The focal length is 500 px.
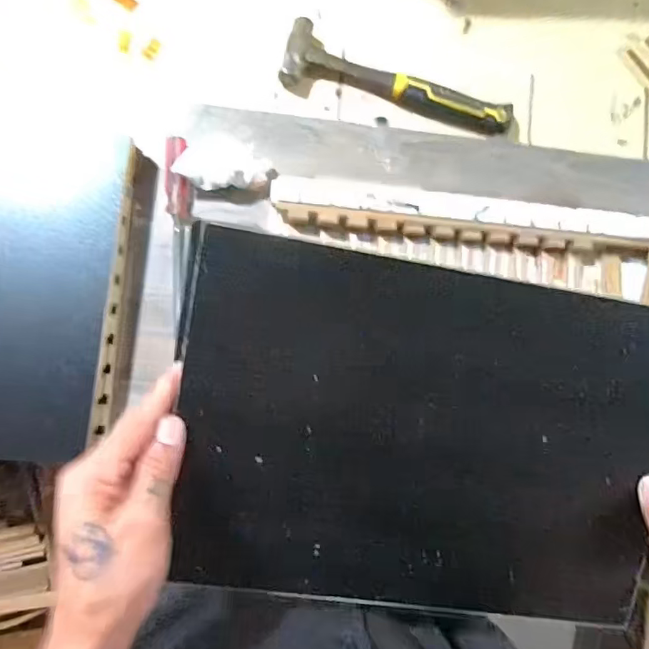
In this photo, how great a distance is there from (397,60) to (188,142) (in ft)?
0.910

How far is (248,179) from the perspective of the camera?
0.536 meters

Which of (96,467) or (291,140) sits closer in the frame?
(96,467)

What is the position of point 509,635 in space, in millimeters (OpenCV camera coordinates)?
(152, 255, 415)

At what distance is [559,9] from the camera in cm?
60.8

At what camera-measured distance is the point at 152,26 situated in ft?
1.859

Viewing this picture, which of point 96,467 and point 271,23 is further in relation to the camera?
point 271,23

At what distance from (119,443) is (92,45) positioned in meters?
0.506

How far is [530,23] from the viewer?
1.976ft

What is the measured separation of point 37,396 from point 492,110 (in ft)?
2.169

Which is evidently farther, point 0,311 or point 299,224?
point 0,311

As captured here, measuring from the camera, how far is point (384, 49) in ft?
1.959

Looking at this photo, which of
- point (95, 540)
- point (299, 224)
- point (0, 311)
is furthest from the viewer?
point (0, 311)

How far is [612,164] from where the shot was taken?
0.558 metres

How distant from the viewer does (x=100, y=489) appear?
0.263m

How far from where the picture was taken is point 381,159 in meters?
0.577

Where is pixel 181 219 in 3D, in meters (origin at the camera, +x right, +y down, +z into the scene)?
(-0.158, -0.117, 0.546)

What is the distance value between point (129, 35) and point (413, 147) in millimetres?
355

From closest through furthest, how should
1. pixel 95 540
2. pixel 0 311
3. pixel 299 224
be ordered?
pixel 95 540 → pixel 299 224 → pixel 0 311

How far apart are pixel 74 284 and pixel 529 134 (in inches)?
23.99

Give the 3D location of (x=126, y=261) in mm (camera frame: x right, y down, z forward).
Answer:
(-214, -69, 534)

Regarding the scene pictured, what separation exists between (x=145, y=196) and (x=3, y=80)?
20.6 centimetres

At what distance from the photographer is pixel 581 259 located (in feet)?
1.859
